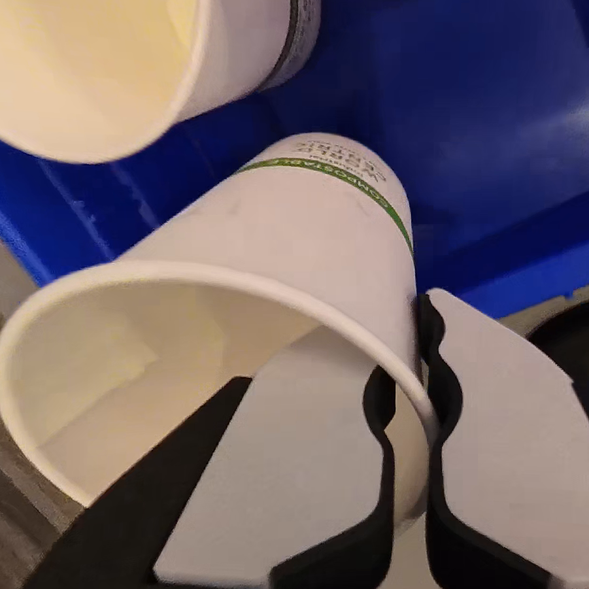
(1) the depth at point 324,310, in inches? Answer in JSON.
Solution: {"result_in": 4}
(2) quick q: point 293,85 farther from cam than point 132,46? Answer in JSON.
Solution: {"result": true}
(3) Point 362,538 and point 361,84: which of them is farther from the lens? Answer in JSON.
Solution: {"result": "point 361,84"}
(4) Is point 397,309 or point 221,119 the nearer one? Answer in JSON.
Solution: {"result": "point 397,309"}
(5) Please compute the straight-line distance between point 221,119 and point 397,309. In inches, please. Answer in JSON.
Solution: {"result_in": 7}
